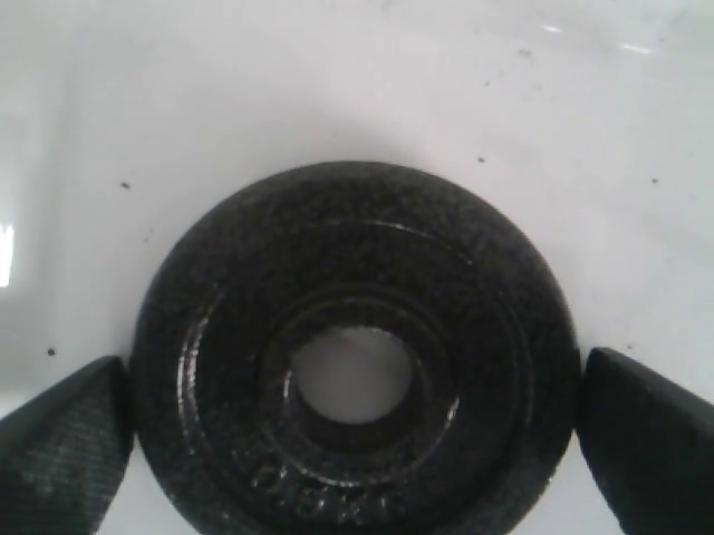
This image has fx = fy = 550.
The sideways and vertical offset from the gripper's axis to the tray at (336, 78) is 0.00 m left and 0.07 m up.
In this image, the black plate at (202, 336) sits on the gripper's left.
